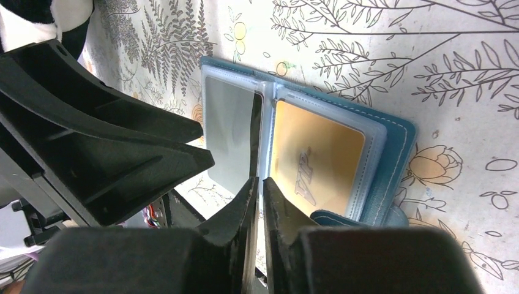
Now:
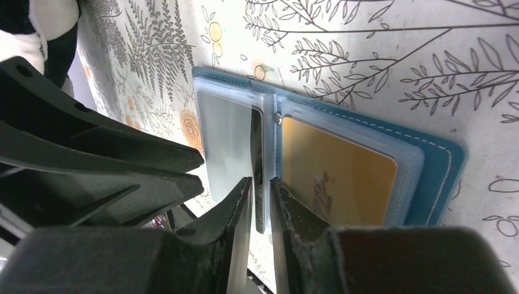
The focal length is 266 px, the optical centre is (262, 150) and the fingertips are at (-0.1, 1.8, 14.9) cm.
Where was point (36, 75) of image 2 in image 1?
[69, 55]
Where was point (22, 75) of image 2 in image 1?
[62, 54]
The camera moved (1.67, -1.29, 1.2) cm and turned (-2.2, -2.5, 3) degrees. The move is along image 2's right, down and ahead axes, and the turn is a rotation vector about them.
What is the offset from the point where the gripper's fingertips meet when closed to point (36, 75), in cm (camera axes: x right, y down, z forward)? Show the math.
Same point in image 1: (69, 55)
Lens distortion: small
With the camera's turn undone = (69, 55) rotated by (2.2, 2.5, -3) degrees = (79, 56)
Parallax in x = 79 - 36 = 43 px
Pixels from centre = 79 - 262 = -183 px
Depth = (focal length * move right - pixels from centre * move ahead) / parallax = (266 * 1.67 - (-183) * 1.2) / 43 = (444.22 - (-219.6)) / 43 = 663.82 / 43 = 15.4 cm
Right of the camera ≈ -13.3 cm
Down from the camera ≈ -4.4 cm
Offset = (right, down, depth) - fingertips = (-13.3, -4.4, 15.4) - (-0.1, 1.8, 14.9) = (-13.2, -6.2, 0.5) cm
Between the fingers? no
